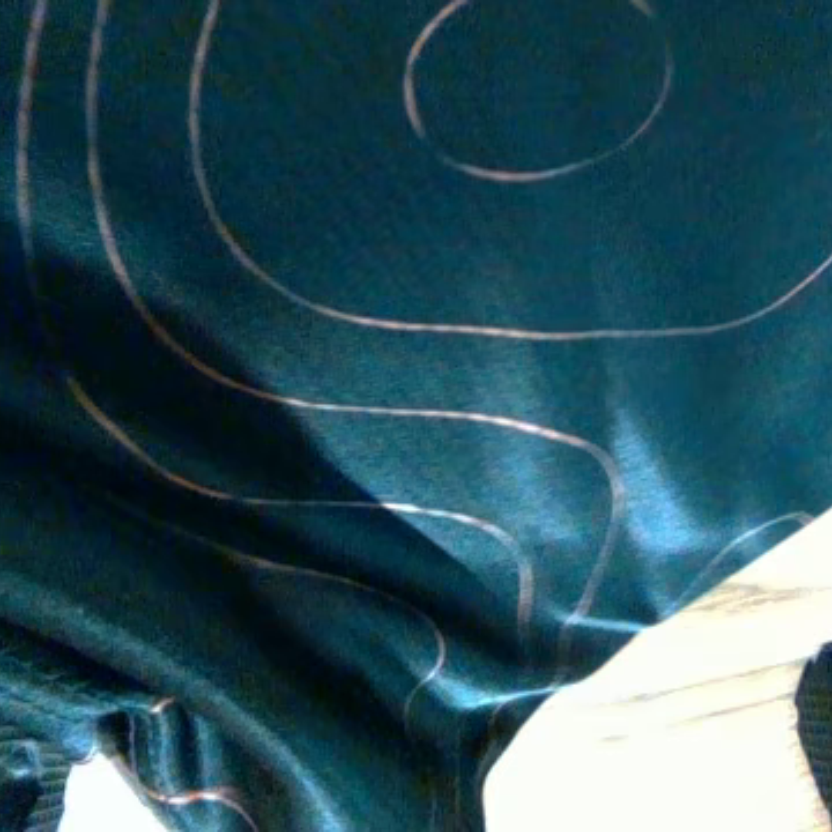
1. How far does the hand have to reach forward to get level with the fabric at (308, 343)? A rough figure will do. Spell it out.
Ten millimetres
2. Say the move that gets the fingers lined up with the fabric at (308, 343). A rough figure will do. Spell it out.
Left: fifteen millimetres; up: forty-two millimetres
